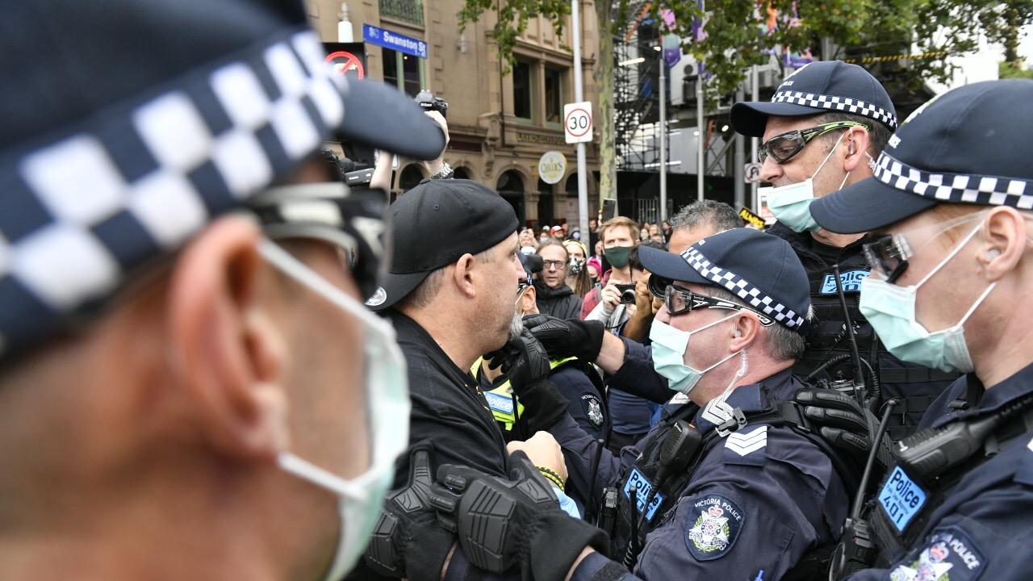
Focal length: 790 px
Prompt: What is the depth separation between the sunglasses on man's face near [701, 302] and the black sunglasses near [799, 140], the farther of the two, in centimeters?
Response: 21 cm

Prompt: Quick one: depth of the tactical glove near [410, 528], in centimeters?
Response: 70 cm

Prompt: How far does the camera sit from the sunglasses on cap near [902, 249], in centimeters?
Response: 71 cm

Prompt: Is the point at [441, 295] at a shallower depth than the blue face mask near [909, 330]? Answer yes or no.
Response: no

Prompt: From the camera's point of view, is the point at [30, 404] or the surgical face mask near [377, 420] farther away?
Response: the surgical face mask near [377, 420]

